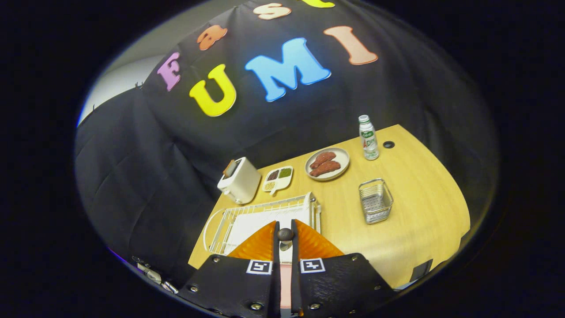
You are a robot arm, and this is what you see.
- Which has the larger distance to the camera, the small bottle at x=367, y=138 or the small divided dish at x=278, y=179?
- the small divided dish
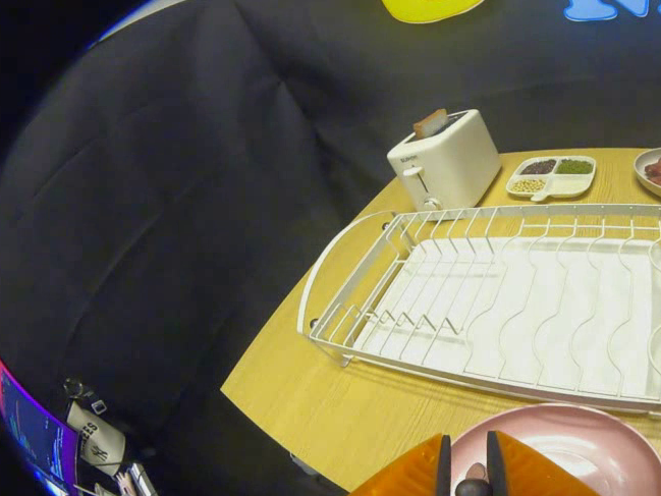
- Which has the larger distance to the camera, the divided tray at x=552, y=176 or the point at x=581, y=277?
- the divided tray at x=552, y=176
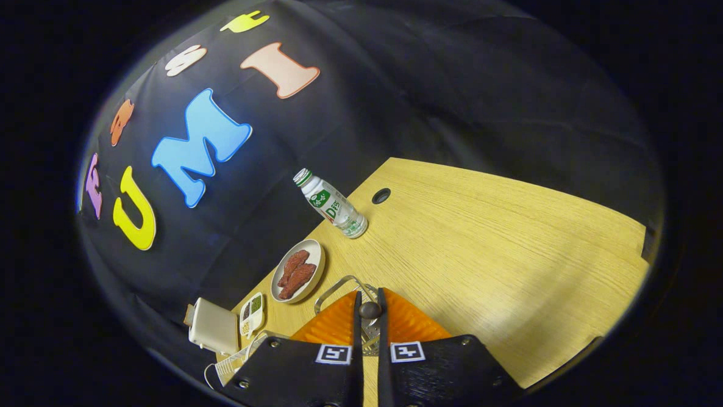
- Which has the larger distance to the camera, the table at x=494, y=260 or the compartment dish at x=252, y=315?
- the compartment dish
